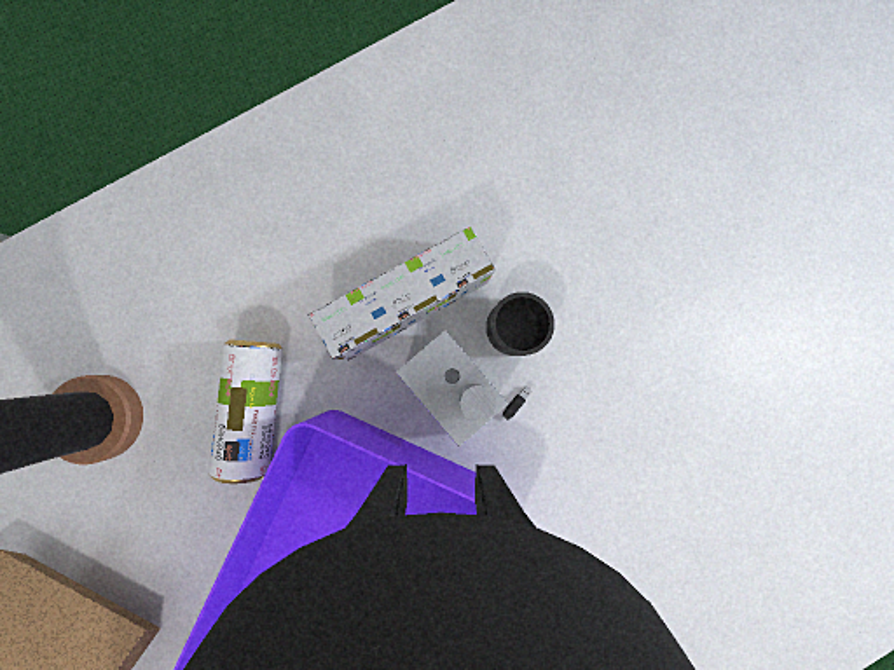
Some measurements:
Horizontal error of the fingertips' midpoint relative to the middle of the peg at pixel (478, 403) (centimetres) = 3.1 cm
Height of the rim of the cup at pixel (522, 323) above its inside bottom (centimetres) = 4.3 cm
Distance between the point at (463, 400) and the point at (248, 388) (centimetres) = 20.7 cm
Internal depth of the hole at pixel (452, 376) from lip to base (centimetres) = 1.9 cm
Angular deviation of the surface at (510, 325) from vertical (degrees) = 90°
